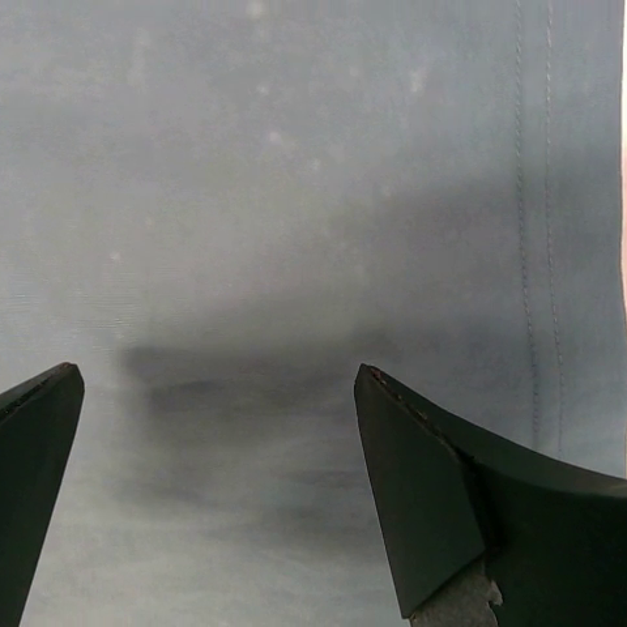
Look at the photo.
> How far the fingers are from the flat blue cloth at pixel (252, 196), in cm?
5.4 cm.
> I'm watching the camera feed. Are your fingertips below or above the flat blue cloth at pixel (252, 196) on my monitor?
Below.
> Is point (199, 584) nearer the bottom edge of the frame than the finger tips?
Yes.
